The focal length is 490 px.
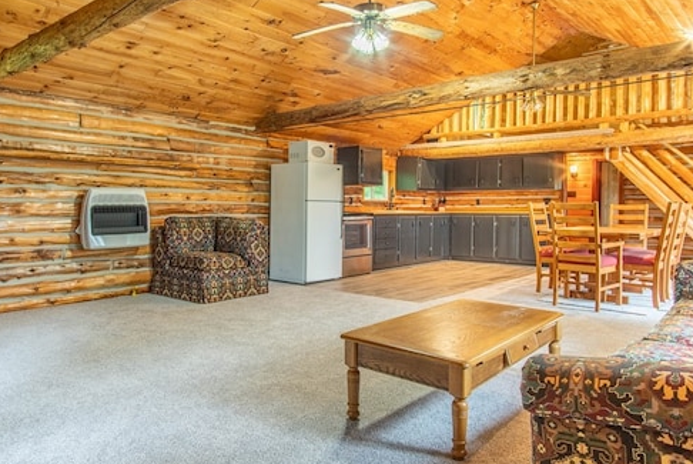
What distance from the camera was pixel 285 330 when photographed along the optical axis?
4270 millimetres

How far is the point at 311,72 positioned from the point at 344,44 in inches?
25.1

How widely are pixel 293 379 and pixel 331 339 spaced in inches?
37.7

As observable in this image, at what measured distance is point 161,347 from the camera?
12.0ft

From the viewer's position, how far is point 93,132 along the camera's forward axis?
5328 millimetres

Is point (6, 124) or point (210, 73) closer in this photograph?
point (6, 124)

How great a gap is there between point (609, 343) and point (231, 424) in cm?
310

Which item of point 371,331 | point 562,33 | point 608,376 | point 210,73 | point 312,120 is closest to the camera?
point 608,376

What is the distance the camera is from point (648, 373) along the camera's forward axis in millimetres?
1373

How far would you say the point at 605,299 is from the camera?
5.95 meters

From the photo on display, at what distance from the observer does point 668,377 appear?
4.39 feet

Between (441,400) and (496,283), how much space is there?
4670 millimetres

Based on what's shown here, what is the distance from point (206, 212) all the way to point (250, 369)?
3768 millimetres

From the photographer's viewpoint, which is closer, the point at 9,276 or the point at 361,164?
the point at 9,276

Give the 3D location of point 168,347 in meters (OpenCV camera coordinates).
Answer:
(-1.37, 0.88, 3.67)

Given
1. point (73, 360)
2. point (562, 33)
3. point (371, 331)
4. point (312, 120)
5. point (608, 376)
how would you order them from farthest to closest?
point (562, 33)
point (312, 120)
point (73, 360)
point (371, 331)
point (608, 376)

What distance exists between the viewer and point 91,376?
3.04 m

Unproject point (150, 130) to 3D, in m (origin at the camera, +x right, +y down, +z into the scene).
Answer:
(-2.45, -1.26, 5.87)

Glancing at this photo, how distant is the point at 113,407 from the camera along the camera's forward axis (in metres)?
2.59

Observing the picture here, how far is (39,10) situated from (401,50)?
420 cm

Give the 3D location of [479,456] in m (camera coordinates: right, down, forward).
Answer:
(0.58, 0.99, 2.25)

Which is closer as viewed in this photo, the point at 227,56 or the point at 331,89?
the point at 227,56

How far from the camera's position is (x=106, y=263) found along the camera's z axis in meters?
5.54
